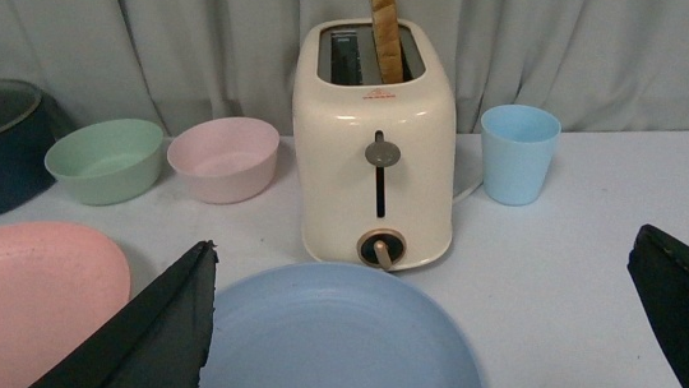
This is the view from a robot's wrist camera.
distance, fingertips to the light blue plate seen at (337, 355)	300 mm
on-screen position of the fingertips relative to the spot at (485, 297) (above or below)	above
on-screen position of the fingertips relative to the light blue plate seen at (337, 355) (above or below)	above
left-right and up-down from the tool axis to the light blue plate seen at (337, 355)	left: 26 mm / down: 254 mm
